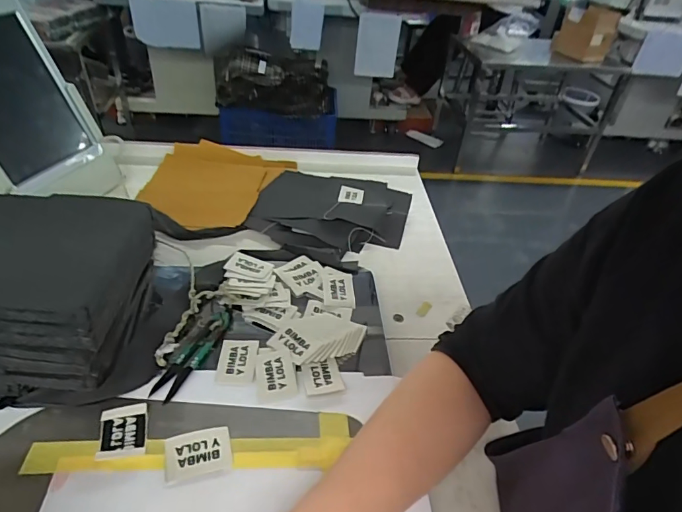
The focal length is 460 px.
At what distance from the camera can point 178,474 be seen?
13.63 inches

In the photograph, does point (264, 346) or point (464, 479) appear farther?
point (264, 346)

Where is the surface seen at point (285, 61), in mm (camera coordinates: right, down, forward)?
(-296, -1043, 2455)

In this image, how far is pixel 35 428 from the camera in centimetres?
36.1

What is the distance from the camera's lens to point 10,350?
1.142ft

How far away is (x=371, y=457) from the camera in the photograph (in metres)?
0.320

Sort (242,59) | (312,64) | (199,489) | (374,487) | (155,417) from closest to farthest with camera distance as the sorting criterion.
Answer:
1. (374,487)
2. (199,489)
3. (155,417)
4. (242,59)
5. (312,64)

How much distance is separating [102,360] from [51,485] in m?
0.091

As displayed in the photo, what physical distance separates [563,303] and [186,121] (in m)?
2.460

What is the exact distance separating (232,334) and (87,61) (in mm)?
2297

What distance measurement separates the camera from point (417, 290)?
556 millimetres

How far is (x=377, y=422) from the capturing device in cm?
34.5

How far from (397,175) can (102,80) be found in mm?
2153

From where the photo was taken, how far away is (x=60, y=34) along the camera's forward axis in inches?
65.13

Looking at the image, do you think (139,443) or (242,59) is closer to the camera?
(139,443)

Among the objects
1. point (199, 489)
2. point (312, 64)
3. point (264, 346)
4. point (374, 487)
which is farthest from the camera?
point (312, 64)

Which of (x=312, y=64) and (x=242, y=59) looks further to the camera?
(x=312, y=64)

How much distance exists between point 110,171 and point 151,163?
0.078 metres

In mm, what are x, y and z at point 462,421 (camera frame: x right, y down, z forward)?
(94, 127, 352)

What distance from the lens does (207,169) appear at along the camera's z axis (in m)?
0.699

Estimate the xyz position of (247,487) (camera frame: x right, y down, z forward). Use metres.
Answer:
(-0.070, 0.174, 0.344)

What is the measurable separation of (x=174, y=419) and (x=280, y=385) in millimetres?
91

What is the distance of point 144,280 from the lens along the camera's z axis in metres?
0.465
